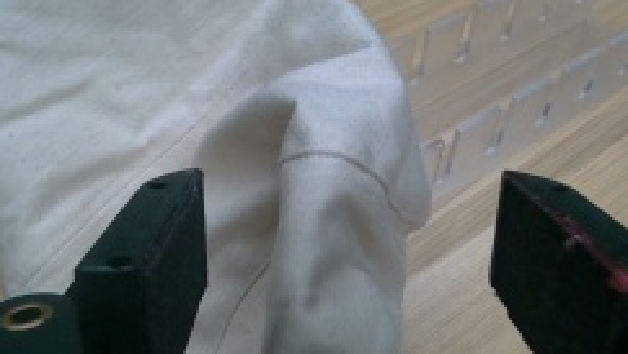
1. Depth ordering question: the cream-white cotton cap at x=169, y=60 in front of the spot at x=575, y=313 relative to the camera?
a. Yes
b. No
b
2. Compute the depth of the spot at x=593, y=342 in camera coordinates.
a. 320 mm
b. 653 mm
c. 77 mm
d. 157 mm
c
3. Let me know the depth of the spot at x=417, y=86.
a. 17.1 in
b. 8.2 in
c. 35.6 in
a
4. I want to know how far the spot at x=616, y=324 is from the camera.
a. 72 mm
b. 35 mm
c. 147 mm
a
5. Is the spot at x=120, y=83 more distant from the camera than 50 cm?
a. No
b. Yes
a
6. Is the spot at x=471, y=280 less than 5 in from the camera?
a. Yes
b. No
b
